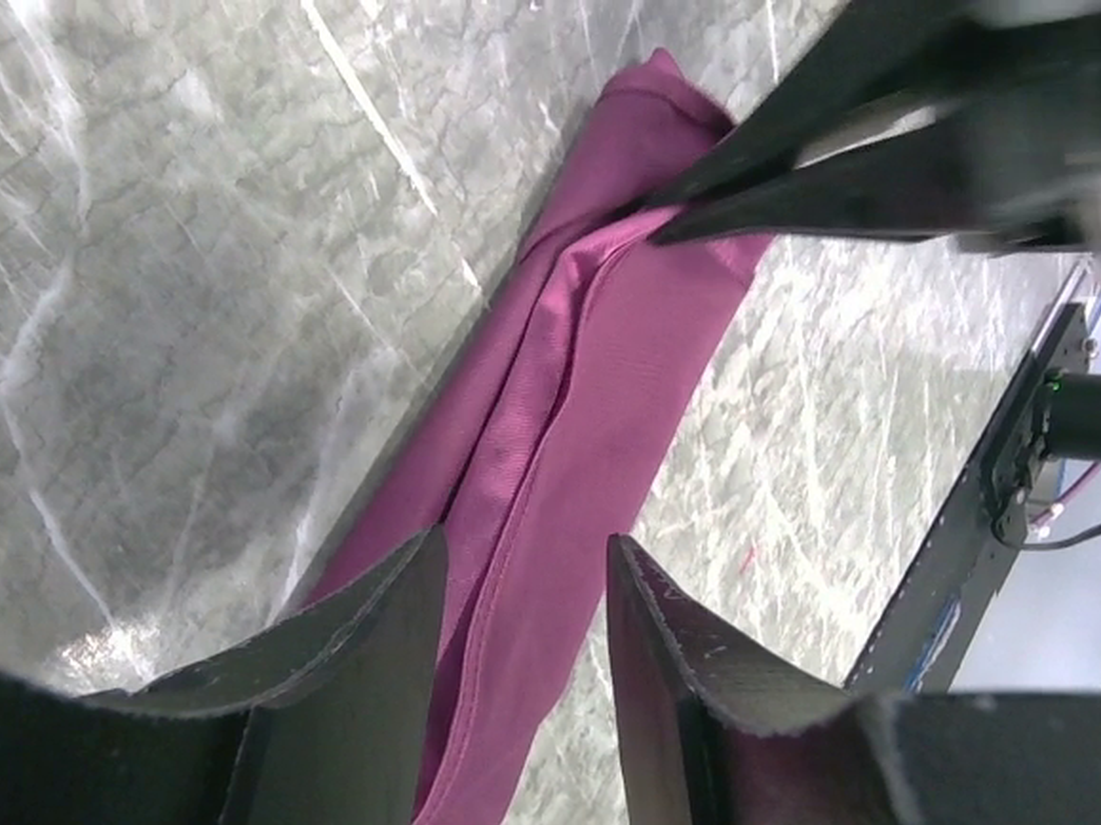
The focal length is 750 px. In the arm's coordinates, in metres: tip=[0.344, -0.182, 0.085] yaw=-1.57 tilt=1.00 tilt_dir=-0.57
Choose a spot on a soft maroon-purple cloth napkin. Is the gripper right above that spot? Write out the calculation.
Soft maroon-purple cloth napkin: pixel (537, 455)
Spot straight below the gripper: (366, 505)
Gap right in the picture ≈ 0.045 m
Gap up in the picture ≈ 0.013 m
Picture right, in the arm's axes = (cos(yaw), sin(yaw)) = (cos(-1.57), sin(-1.57)) = (0.001, -1.000)
Picture up, in the arm's axes = (-sin(yaw), cos(yaw)) = (1.000, 0.001)
Move = gap right × picture right + gap up × picture up = 0.045 × (0.001, -1.000) + 0.013 × (1.000, 0.001) = (0.013, -0.045) m
Target = tip + move = (0.344, -0.182) + (0.013, -0.045) = (0.357, -0.227) m
Distance to move = √(0.013² + (-0.045)²) = 0.047 m
Lined up (within 0.02 m)? 0.047 ≥ 0.02, so no
